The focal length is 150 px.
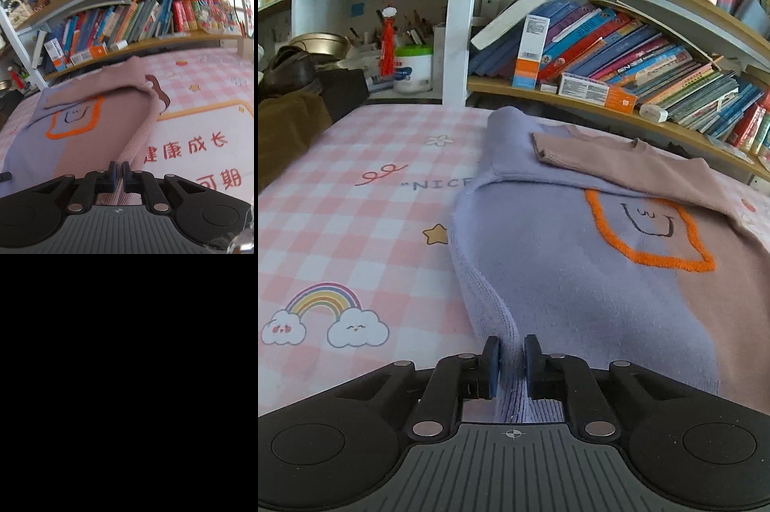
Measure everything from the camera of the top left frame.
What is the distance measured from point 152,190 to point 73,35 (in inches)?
24.28

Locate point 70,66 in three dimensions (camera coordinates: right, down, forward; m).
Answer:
(-0.224, -0.248, 0.528)

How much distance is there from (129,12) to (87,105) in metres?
0.406

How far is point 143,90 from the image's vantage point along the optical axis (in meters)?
0.296

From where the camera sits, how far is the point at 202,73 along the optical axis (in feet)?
1.013

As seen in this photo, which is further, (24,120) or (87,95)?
(24,120)

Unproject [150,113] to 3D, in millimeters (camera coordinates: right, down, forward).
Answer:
(40, -23, 244)

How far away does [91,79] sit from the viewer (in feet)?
1.317

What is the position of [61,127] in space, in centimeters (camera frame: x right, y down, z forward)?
(-14.5, 0.1, 30.0)

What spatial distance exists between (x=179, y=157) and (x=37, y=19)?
2.296 ft

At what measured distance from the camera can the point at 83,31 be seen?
0.474 metres

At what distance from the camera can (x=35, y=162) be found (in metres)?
0.239

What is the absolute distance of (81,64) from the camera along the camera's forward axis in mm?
514

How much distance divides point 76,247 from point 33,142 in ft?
1.084

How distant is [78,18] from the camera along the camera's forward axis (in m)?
0.429

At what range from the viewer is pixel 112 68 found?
1.340 feet

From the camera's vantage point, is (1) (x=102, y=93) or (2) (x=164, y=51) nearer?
(1) (x=102, y=93)

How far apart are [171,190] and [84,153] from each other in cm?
18.2

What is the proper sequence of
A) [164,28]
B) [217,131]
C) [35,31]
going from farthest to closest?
[35,31], [164,28], [217,131]

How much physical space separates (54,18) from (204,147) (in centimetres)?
86.0

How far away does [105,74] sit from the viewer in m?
0.395

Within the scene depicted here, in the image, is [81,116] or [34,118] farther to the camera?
[34,118]

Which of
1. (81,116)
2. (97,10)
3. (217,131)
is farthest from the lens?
(97,10)
